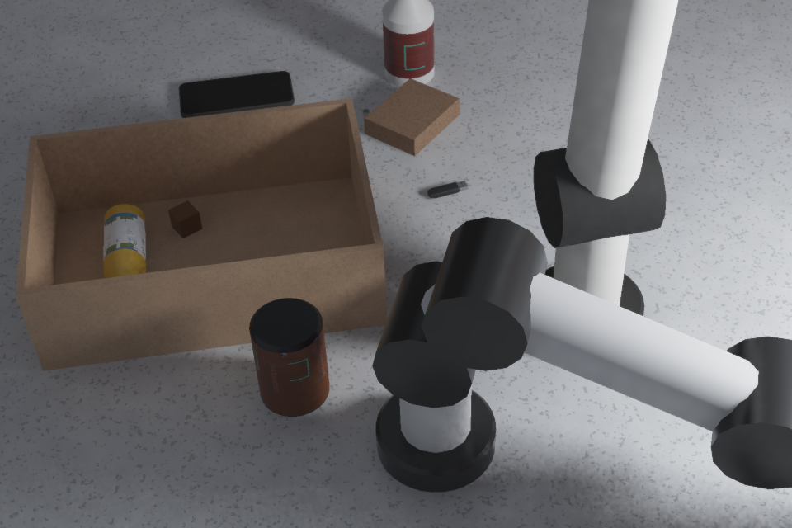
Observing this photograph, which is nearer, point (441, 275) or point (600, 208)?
point (441, 275)

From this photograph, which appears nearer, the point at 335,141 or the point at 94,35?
the point at 335,141

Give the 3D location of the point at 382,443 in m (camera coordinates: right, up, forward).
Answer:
(-0.013, -0.178, 1.238)

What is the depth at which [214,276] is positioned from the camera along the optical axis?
1.302m

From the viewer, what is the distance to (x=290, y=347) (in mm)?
1231

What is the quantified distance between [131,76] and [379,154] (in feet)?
1.285

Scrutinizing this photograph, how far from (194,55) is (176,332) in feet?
1.831

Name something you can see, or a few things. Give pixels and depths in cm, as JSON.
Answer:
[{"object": "USB stick", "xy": [447, 190], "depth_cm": 153.8}, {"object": "box", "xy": [412, 116], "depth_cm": 161.1}]

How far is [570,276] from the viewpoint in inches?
51.16

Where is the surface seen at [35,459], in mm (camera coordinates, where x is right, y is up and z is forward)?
(-368, -200, 1279)

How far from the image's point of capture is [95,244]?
149.7cm

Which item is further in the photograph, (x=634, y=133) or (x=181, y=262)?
(x=181, y=262)

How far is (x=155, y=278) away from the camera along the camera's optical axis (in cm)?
129.1

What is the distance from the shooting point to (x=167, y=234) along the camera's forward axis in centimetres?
150.5

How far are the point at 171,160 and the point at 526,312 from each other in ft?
2.013

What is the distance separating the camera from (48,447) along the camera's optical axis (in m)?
1.289

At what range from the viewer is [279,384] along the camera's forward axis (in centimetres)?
126.6
